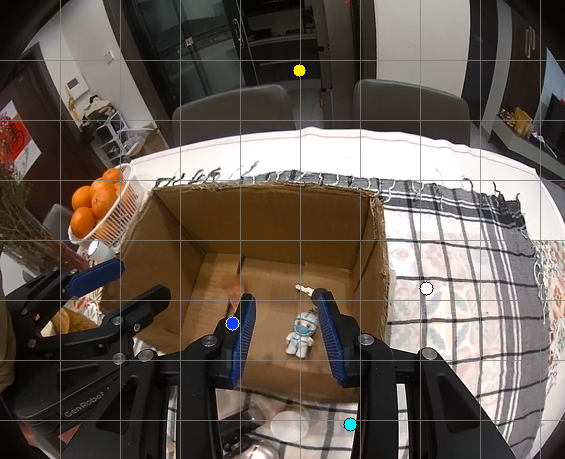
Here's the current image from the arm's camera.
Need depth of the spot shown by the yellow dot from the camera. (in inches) 90.5 in
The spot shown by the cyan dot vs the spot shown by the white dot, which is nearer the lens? the spot shown by the cyan dot
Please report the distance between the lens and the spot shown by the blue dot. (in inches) 3.6 in
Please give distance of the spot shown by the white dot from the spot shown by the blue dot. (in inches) 10.6 in
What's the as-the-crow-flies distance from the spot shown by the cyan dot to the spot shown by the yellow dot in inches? 132.0 in
